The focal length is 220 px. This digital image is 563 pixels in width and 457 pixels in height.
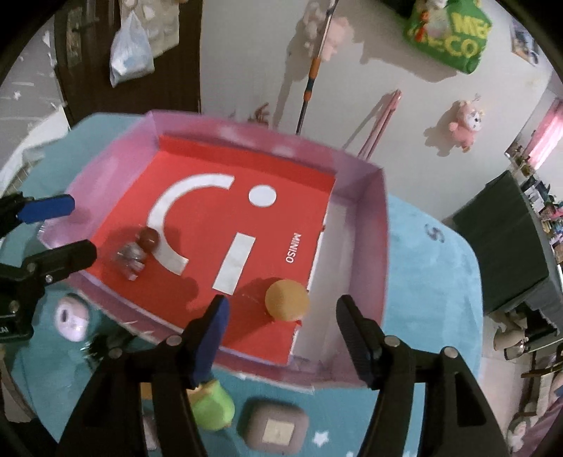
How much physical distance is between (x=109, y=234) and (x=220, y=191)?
14.7cm

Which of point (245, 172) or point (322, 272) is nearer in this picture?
point (322, 272)

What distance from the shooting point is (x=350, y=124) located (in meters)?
0.941

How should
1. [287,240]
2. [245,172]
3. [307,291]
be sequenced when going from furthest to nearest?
[245,172]
[287,240]
[307,291]

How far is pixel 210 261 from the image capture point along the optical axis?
0.203 meters

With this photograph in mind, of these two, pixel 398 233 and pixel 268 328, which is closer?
pixel 268 328

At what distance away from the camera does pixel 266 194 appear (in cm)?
24.9

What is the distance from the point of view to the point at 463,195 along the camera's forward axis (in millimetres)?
931

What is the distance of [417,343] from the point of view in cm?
19.1

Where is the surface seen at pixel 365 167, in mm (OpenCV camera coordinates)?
(94, -87, 222)

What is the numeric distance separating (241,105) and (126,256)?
3.944ft

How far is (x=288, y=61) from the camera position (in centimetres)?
75.5

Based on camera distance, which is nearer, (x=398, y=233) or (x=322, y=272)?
(x=322, y=272)

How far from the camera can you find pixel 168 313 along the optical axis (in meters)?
0.170

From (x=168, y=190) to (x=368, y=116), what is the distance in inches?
39.86

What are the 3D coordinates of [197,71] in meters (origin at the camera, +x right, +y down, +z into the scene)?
(-0.487, -0.997, 0.875)

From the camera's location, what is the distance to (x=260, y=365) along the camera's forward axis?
156mm

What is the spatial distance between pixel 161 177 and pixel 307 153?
188 millimetres

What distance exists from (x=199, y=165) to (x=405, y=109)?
3.263 feet

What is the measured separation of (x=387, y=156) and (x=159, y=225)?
3.767 ft

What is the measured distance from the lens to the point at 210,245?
0.211 metres

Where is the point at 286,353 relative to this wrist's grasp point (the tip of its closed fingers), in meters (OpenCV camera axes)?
(0.002, 0.059, 0.041)

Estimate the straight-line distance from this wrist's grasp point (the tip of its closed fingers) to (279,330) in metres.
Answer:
0.065

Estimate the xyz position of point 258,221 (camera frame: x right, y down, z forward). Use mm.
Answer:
(-25, -24, 232)

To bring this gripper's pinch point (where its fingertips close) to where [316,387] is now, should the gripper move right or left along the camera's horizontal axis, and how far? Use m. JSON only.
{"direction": "right", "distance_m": 0.023}

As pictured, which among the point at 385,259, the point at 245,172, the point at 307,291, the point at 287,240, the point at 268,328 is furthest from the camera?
the point at 245,172

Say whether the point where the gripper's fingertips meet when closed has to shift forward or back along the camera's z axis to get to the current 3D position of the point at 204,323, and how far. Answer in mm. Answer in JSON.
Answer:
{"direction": "back", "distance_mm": 42}
